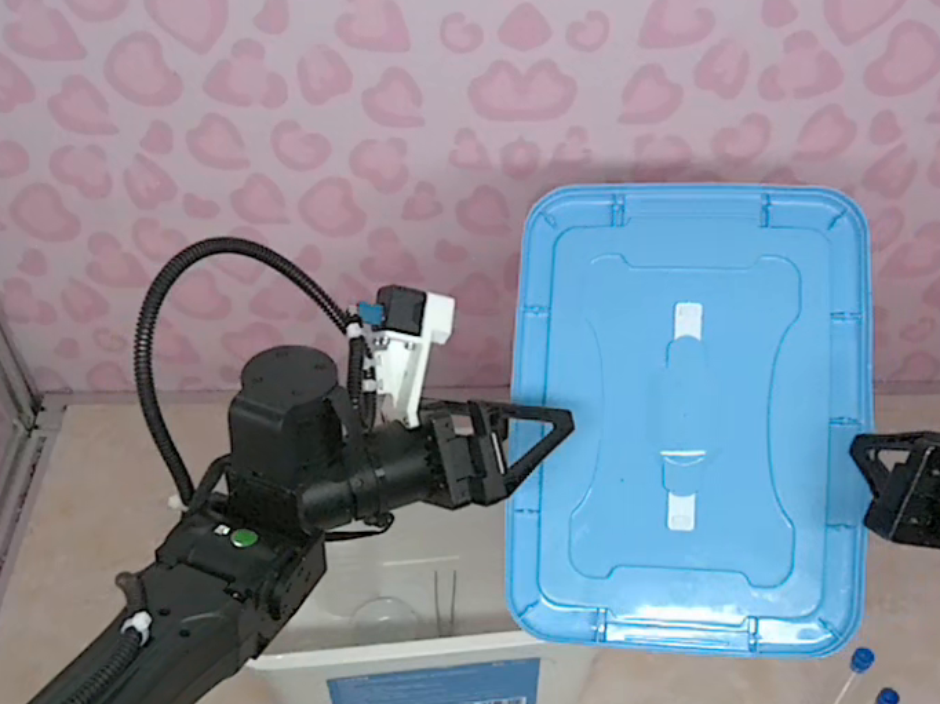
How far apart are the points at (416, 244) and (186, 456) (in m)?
0.554
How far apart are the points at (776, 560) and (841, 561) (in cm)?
4.5
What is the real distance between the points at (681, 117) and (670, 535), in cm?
48.4
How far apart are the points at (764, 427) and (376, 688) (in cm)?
38.8
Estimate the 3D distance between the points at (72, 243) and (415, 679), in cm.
61.1
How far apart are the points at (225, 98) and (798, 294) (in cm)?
57.8
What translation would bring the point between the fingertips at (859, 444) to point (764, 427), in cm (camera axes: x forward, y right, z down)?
0.8, -6.4, -1.2
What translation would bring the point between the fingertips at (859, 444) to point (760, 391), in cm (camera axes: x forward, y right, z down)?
1.5, -6.5, -3.8
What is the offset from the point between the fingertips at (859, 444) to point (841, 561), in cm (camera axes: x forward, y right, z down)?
0.1, -1.2, 8.2
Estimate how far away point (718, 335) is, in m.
0.736
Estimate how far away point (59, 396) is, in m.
1.265
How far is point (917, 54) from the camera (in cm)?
95.9
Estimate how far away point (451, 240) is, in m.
1.101
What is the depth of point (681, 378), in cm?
74.1
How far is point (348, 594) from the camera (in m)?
1.032
